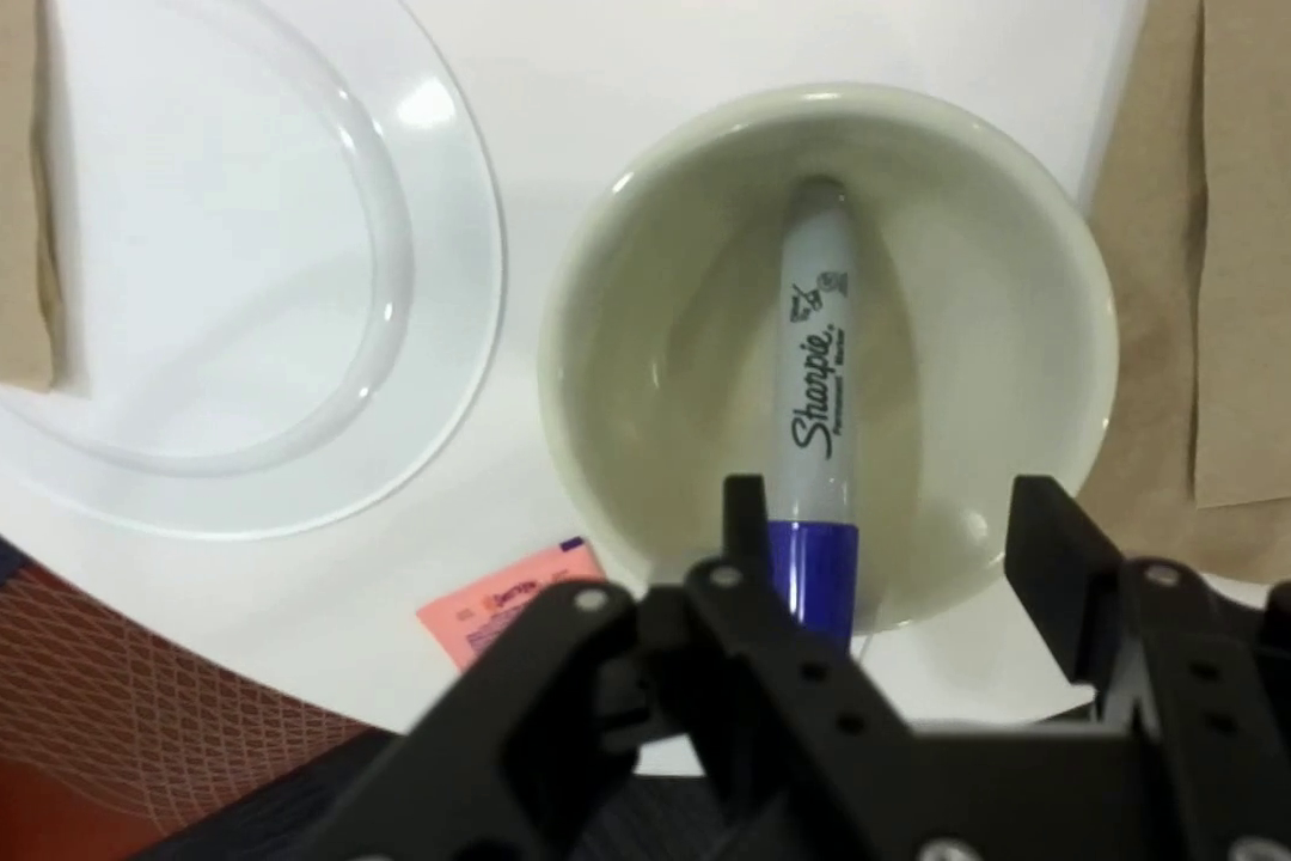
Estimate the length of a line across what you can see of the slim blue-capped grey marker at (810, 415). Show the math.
Physical span ≈ 1.8 cm
Edge pixels: (776, 416), (849, 415)
Apparent span = √((849 - 776)² + (416 - 415)²) = 73 px
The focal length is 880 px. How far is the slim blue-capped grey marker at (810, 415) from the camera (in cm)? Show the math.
Depth = focal length · physical span / apparent span = 880 · 1.8 / 73 = 21.7 cm
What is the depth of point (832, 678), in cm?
9.5
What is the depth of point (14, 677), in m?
0.59
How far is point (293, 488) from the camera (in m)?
0.28
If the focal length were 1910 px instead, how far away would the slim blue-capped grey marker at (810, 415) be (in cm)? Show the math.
Depth = focal length · physical span / apparent span = 1910 · 1.8 / 73 = 47.1 cm
